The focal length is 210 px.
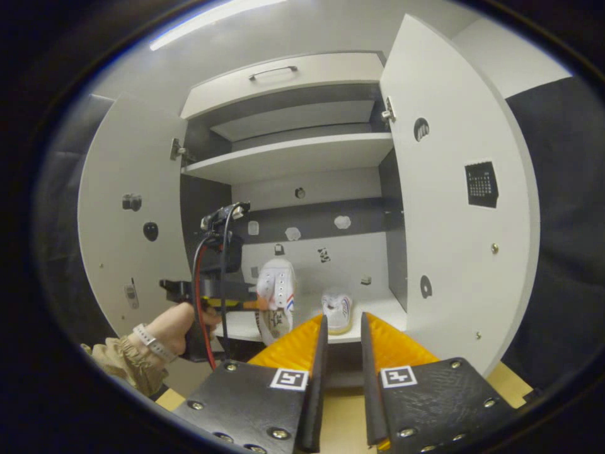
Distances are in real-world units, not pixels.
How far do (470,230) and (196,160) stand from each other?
1.907 feet

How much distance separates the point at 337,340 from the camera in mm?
363

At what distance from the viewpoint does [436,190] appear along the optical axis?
19.0 centimetres

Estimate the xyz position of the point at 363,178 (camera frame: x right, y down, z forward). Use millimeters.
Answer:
(184, -170, 584)

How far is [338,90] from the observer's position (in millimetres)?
364

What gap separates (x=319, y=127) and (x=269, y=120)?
17.1cm

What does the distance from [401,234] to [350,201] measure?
0.24m

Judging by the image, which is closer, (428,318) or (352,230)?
(428,318)

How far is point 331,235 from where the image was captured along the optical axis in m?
0.61

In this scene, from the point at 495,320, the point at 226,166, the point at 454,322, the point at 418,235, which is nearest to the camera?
the point at 495,320

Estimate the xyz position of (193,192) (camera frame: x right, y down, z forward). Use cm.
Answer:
(-28.7, -10.2, 46.8)

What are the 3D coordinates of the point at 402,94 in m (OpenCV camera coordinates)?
(0.138, -0.235, 0.219)

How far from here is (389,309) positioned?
434 millimetres

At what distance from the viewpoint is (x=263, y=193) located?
0.65m

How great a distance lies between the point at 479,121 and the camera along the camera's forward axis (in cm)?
8.7

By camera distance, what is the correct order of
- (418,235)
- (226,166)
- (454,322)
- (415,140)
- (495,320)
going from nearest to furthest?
(495,320), (454,322), (415,140), (418,235), (226,166)

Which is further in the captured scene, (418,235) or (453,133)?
(418,235)

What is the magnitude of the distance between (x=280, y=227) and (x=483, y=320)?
1.926 ft

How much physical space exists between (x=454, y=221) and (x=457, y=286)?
7.8cm

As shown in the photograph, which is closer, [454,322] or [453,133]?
[453,133]

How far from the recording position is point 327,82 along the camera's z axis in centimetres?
33.3

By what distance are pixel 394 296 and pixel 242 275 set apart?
1.631ft

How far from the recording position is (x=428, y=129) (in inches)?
6.97
